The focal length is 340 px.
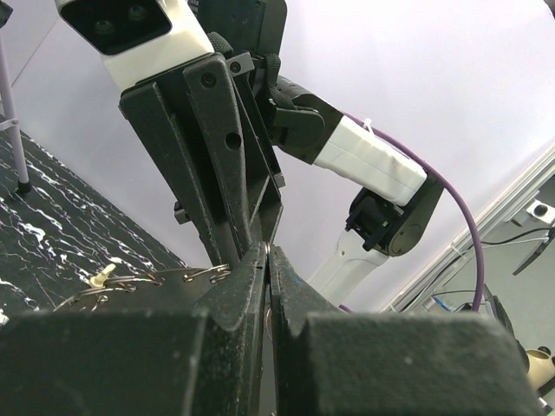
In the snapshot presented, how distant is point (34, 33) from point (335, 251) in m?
0.795

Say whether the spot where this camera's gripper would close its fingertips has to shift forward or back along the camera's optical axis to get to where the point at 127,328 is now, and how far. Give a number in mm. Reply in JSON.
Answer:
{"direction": "back", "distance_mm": 117}

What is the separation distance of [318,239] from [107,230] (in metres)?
0.471

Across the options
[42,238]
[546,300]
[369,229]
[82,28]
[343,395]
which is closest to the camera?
[343,395]

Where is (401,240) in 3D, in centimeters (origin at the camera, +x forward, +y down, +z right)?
(46.4, 4.1, 17.9)

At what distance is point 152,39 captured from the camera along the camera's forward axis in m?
0.173

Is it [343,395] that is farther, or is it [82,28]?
[82,28]

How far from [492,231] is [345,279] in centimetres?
50.3

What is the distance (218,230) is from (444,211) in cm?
76.8

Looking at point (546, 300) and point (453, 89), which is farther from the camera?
point (546, 300)

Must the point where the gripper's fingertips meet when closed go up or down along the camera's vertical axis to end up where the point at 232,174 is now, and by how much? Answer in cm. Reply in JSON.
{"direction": "up", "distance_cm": 3.7}

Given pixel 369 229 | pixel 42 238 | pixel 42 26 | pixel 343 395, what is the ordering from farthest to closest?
pixel 42 26
pixel 42 238
pixel 369 229
pixel 343 395

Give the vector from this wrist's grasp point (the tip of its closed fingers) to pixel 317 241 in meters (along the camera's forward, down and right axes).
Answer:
(0.683, 0.056, 0.116)

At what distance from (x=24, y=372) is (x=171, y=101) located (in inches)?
6.70

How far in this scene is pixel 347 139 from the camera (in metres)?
0.346

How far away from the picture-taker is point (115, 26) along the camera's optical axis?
6.42 inches

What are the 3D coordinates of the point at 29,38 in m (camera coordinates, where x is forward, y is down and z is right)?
(0.735, -0.377, -0.530)

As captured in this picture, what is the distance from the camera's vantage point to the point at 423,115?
2.490ft

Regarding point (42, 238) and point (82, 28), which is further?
point (42, 238)

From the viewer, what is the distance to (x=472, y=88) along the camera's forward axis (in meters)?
0.746

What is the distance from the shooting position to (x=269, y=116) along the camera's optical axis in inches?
11.18

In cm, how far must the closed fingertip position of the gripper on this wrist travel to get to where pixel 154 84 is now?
10.2

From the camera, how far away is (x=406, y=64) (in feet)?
2.425

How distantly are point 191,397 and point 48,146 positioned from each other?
94.6 centimetres

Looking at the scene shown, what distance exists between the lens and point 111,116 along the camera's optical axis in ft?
2.576

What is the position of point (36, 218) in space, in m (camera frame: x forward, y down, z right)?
(0.557, 0.013, -0.388)

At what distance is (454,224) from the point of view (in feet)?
2.669
